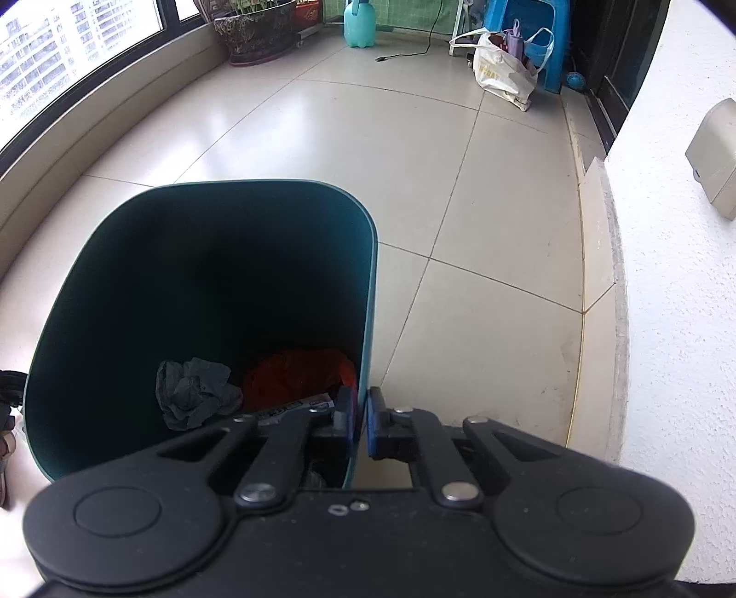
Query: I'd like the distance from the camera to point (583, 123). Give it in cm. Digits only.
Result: 73
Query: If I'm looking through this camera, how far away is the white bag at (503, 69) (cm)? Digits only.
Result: 73
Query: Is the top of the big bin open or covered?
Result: The top of the bin is open.
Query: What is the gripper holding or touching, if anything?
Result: The rim of the teal bin
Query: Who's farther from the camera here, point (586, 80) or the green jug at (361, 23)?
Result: green jug at (361, 23)
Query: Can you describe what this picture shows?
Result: A black gripper is at the rim of a dark teal bin with a few items inside, on a tiled floor beside a window, with a plant pot, a blue stool and a white bag in the background.
